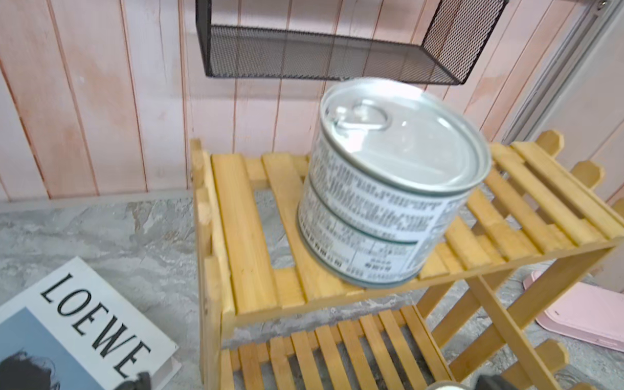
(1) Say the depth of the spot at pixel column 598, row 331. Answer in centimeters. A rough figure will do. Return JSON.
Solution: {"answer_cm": 49}
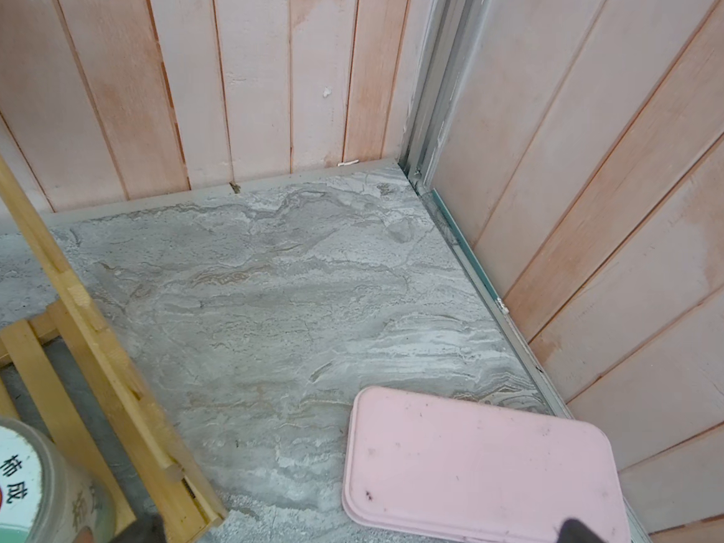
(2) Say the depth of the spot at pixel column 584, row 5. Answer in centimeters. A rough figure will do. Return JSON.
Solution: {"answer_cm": 33}
